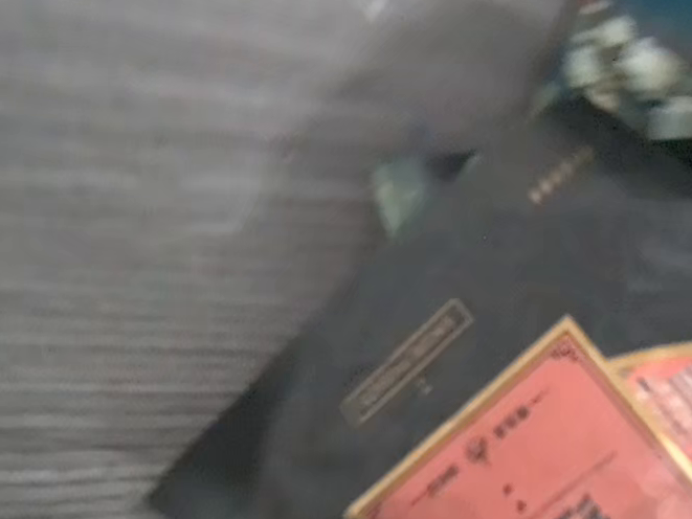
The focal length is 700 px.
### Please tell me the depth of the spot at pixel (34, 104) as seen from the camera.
0.098 metres

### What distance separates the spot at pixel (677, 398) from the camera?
0.081 metres

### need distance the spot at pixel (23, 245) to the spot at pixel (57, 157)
0.012 metres

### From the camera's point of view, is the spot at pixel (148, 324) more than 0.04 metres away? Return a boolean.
true

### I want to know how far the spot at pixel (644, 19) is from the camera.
0.124 metres

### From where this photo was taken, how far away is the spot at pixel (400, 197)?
0.115 metres

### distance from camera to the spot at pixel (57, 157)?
0.099 metres

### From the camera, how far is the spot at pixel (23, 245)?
0.097 metres

